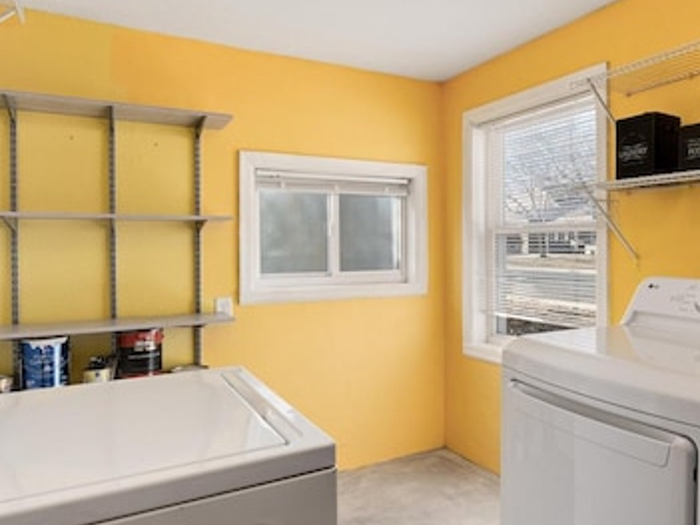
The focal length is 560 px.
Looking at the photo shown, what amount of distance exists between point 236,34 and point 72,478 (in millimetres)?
2434

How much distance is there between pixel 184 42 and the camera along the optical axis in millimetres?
2976

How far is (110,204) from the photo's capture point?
289 cm

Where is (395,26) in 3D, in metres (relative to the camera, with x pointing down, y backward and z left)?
(-1.13, -2.68, -0.24)

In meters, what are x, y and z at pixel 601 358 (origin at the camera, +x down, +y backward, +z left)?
(0.24, -1.33, -0.64)

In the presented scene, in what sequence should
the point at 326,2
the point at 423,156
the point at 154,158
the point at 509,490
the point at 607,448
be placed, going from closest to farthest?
the point at 607,448, the point at 509,490, the point at 326,2, the point at 154,158, the point at 423,156

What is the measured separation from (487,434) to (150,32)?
2730 mm

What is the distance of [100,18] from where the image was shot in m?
2.81

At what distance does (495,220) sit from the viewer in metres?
3.21

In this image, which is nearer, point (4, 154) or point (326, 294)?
point (4, 154)

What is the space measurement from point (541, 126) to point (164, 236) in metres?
2.00

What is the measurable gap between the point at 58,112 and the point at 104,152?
0.24 metres

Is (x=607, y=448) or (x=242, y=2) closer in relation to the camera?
(x=607, y=448)

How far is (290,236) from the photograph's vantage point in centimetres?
329

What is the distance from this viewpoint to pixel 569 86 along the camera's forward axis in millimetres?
2453

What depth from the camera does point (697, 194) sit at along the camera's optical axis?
6.31ft

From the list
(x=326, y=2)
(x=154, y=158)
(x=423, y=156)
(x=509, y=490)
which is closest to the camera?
(x=509, y=490)

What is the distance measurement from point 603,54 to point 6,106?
8.55 feet

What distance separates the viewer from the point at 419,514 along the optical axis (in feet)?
8.90

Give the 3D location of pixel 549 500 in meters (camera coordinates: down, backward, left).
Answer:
(0.64, -1.43, -0.54)

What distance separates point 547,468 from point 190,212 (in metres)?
2.21

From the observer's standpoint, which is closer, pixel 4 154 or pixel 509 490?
pixel 509 490

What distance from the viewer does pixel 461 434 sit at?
11.1 feet
